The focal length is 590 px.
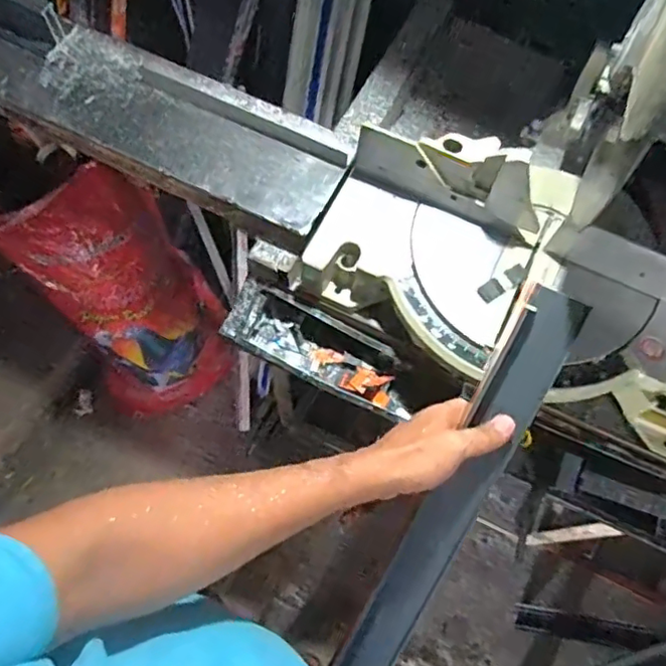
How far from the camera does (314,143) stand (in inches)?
28.21

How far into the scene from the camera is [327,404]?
4.096 feet

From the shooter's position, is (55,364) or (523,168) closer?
(523,168)

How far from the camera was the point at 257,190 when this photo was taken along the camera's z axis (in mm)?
689

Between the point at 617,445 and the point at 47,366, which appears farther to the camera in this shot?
the point at 47,366

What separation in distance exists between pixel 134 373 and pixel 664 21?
3.743ft

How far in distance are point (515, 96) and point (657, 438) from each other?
0.484 meters

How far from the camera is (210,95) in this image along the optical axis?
73.4 cm

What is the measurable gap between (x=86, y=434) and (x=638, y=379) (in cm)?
133.0

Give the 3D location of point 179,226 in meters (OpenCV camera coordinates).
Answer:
(-0.326, -0.225, 1.245)

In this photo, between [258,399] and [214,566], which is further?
[258,399]

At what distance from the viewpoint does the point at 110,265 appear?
1.049 meters

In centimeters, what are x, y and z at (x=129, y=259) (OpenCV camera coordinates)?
(-36.9, -13.4, 105.9)

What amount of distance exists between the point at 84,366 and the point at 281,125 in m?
1.014

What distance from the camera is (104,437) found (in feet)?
4.969

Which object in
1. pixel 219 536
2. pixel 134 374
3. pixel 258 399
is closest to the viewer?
pixel 219 536

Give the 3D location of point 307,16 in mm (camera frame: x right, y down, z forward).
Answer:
(-40, -481, 908)

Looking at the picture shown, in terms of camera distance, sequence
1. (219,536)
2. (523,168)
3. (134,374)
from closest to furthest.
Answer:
(219,536) < (523,168) < (134,374)

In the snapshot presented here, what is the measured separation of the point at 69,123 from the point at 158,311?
481 mm

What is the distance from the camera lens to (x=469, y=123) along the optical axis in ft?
2.753

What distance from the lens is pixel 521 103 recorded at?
822 mm

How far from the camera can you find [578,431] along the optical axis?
2.201 feet

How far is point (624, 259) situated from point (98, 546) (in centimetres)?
57.7
